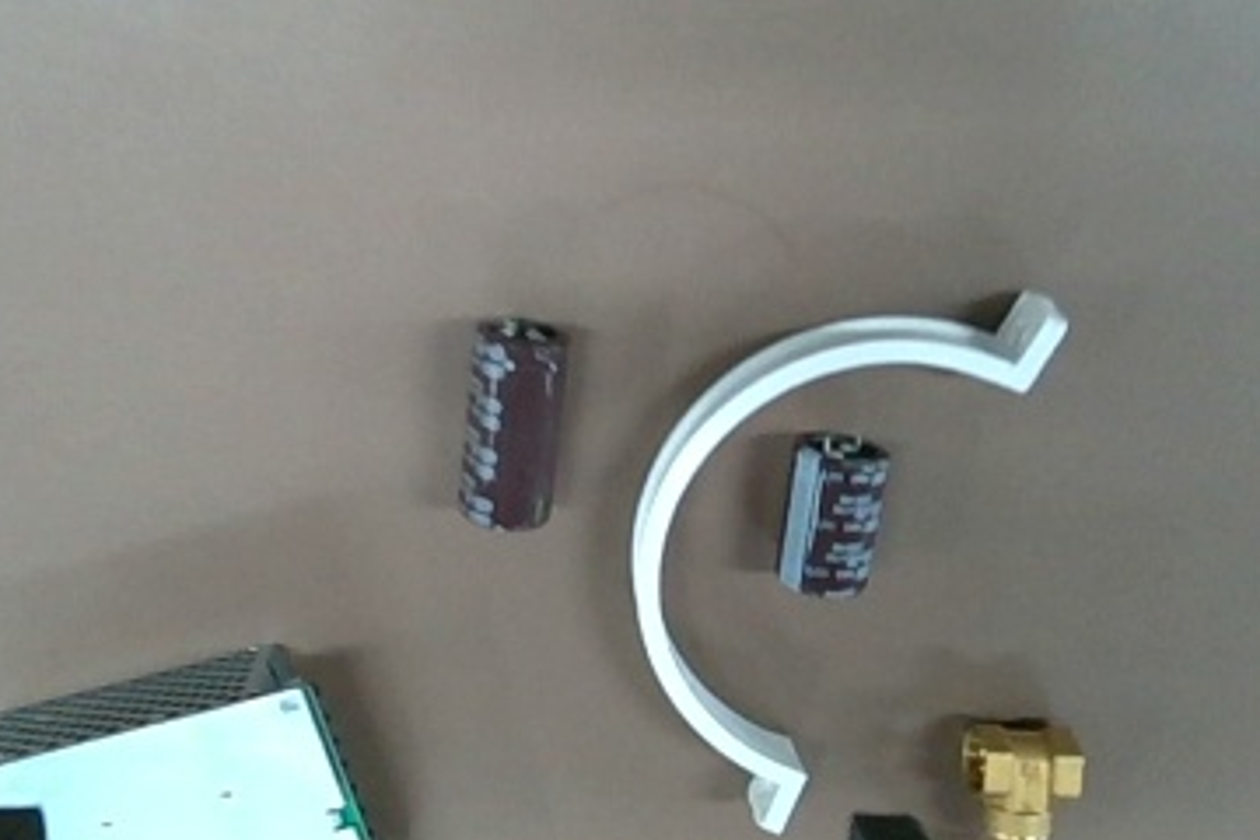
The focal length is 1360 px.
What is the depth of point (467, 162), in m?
0.421
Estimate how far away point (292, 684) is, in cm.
43.9
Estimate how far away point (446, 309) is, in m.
0.434
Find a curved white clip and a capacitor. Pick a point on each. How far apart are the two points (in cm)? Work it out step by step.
Curved white clip: at (1006, 358), depth ≈ 41.8 cm
Capacitor: at (516, 379), depth ≈ 41.3 cm
Gap in the image plane ≈ 15.1 cm
Depth gap = 41.8 - 41.3 = 0.5 cm
Straight-line distance = √(gap in the image plane² + depth gap²) = √(15.1² + 0.5²) = 15.1 cm
